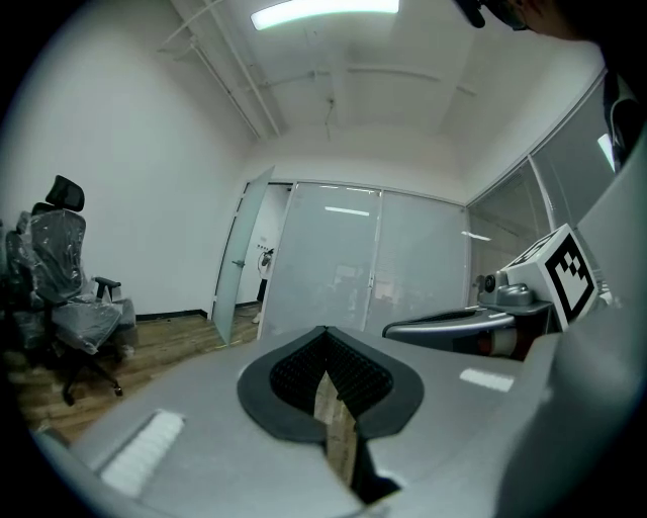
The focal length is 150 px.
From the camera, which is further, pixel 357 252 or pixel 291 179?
pixel 291 179

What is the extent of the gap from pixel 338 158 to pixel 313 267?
1.658 m

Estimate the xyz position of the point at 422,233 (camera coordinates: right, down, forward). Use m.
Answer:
(1.197, -0.291, 1.684)

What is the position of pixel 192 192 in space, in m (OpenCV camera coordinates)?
(-1.747, -0.848, 1.555)

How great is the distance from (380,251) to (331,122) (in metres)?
2.409

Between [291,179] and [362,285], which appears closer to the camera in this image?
[362,285]

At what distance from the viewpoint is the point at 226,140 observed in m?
1.822

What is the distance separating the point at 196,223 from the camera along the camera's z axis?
1.717m

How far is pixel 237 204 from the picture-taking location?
2187mm

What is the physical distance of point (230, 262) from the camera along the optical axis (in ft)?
6.720

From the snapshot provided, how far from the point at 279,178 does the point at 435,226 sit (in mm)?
2293

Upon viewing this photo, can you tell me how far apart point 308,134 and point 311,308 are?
110.73 inches

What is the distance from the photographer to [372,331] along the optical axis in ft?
5.219

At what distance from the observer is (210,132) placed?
4.940ft

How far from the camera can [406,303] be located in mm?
1588

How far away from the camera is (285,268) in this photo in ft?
6.173

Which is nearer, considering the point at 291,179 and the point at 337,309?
the point at 337,309
